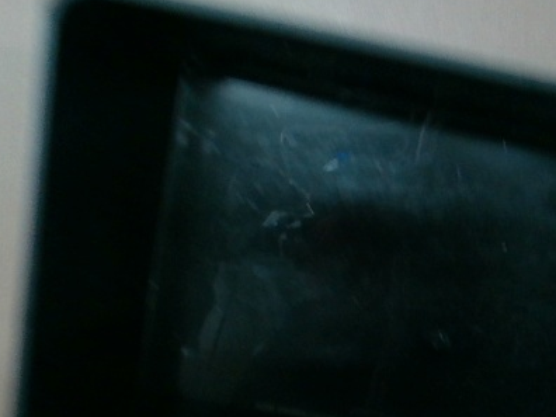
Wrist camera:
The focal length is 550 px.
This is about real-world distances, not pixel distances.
Going straight from the spot at x=544, y=252 to the spot at x=6, y=204 covers 271 mm.
The depth of the spot at x=6, y=204 is 291 mm.
The spot at x=544, y=252 sits 256 mm from the camera.
The estimated distance from the spot at x=327, y=77 to the spot at x=379, y=76 is 34 mm.
The distance separating the spot at x=531, y=48 and the spot at x=319, y=94 is roughly 101 mm.
The camera sees the spot at x=379, y=76 at a depth of 225 mm.
From the viewpoint of this photo, the spot at x=202, y=337 is 286 mm away.
The spot at x=531, y=48 has a depth from the camera of 246 mm.
